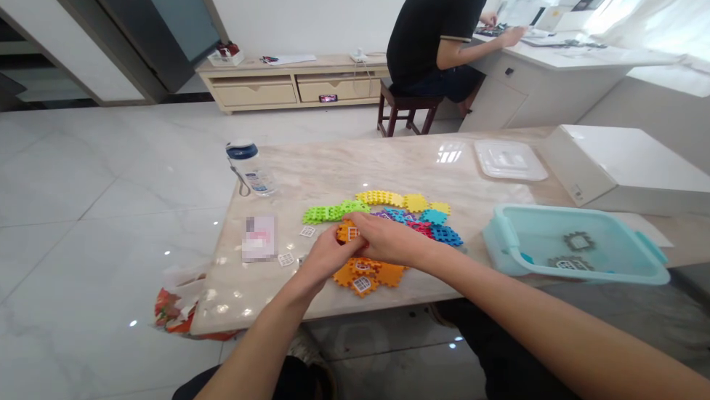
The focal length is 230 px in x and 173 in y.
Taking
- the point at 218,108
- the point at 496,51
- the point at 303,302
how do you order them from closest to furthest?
the point at 303,302 → the point at 496,51 → the point at 218,108

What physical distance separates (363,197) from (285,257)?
27.6 centimetres

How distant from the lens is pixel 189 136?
1.547m

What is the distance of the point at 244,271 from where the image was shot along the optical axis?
523 mm

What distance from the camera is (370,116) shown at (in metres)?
1.847

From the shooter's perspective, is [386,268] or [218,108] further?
[218,108]

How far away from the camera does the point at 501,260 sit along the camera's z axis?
1.520 ft

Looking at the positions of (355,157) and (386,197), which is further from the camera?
(355,157)

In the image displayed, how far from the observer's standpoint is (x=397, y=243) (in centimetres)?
32.8

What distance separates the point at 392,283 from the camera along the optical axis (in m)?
0.491

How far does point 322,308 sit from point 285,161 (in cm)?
58.1

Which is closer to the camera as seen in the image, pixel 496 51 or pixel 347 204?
pixel 347 204

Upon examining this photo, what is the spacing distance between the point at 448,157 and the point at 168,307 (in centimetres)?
102.9

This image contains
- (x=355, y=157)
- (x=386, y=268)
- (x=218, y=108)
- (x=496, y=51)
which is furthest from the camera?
(x=218, y=108)

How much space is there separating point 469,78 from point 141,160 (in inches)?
82.41

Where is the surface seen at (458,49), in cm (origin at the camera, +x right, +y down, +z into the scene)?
(41.4, -80.1, 85.4)

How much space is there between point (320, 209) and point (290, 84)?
1591mm

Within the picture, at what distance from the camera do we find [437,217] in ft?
1.910

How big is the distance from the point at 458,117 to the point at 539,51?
2.367 feet

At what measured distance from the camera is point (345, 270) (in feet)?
1.645

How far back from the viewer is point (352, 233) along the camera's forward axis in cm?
39.6

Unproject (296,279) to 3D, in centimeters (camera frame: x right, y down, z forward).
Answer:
(-7.9, 14.1, 32.6)

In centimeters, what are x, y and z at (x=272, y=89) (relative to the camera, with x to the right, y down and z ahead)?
(-61.0, -108.5, 161.1)
